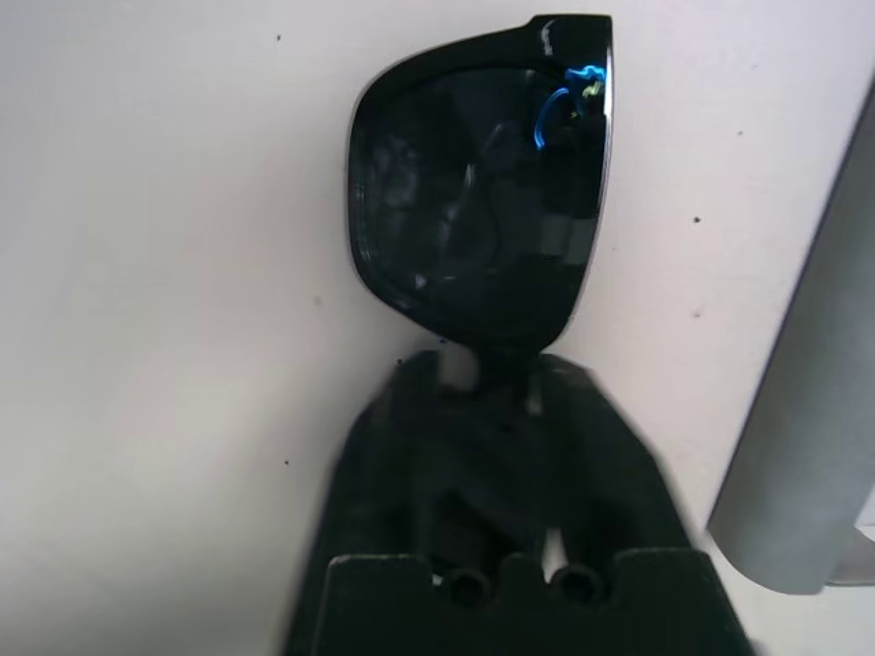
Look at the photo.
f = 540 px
Q: Teleop here, how wide is the black sunglasses so I can set the jaws?
Options: 2cm | 1cm | 5cm
A: 5cm
Q: Estimate depth: the black sunglasses.
Options: 17cm | 11cm
A: 11cm
